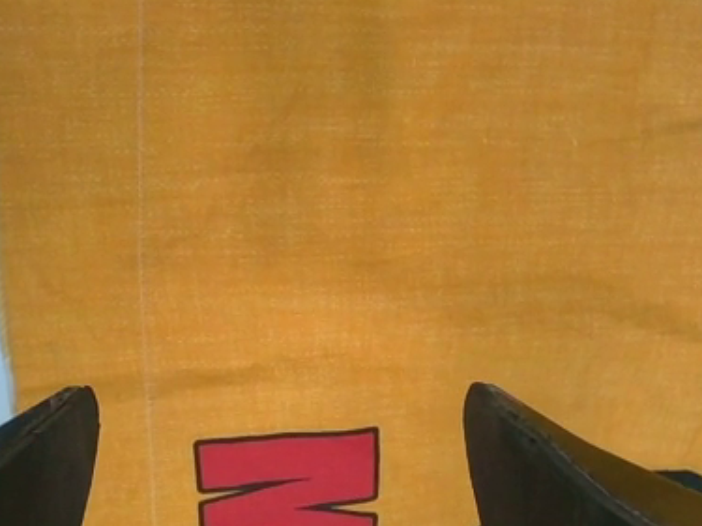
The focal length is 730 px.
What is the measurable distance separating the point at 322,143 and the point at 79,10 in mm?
87

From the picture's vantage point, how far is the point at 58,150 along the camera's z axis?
0.228 meters

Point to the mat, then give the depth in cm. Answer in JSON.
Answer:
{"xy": [414, 141], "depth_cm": 26.0}

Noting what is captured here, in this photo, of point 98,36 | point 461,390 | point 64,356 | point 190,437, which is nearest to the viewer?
point 98,36

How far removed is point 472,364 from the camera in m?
0.293

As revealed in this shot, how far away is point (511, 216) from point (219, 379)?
0.123 m

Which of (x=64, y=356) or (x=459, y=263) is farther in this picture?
(x=459, y=263)

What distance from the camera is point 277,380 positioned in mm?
274

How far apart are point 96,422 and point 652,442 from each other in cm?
26.5

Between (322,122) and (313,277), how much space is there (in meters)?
0.055

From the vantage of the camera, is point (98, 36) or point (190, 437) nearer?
point (98, 36)

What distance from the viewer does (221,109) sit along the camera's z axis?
0.238 m

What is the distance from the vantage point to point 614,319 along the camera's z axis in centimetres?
30.1

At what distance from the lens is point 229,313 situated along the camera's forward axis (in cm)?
26.1

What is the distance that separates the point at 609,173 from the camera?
11.09 inches

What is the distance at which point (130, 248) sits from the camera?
0.244m

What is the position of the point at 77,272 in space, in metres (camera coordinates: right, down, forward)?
(-0.093, 0.003, 0.242)

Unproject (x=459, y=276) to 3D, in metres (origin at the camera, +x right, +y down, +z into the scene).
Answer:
(0.040, 0.005, 0.280)
